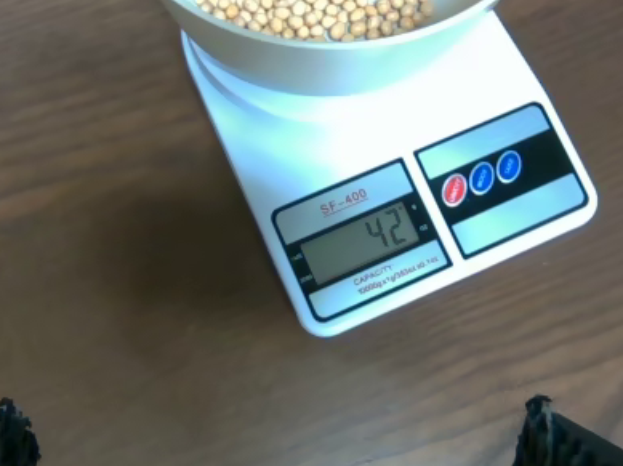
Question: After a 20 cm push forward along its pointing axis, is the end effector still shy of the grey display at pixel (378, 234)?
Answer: No

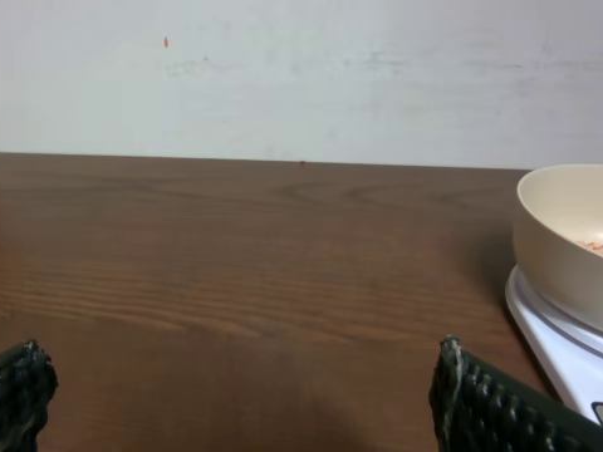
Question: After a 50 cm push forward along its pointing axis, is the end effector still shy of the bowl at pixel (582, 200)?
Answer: No

